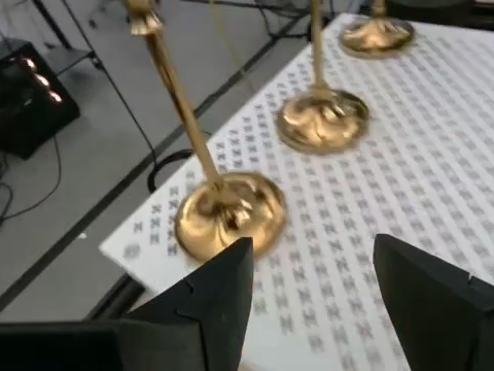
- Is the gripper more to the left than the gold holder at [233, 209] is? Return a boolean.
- false
